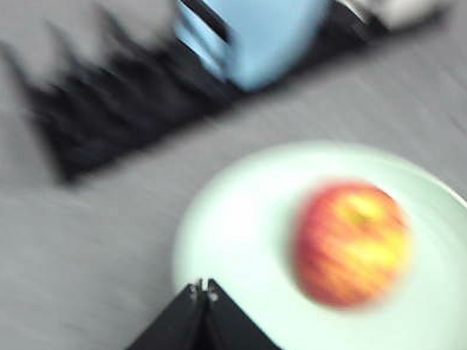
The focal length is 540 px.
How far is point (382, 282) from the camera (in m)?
0.329
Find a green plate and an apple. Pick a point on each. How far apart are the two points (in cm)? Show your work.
Green plate: at (439, 338), depth ≈ 32.7 cm
Apple: at (352, 244), depth ≈ 32.9 cm
Difference across the image ≈ 7.7 cm
Depth difference = 32.9 − 32.7 = 0.2 cm
Straight-line distance = √(difference across the image² + depth difference²) = √(7.7² + 0.2²) = 7.7 cm
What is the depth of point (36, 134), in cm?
50.5
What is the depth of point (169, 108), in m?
0.485
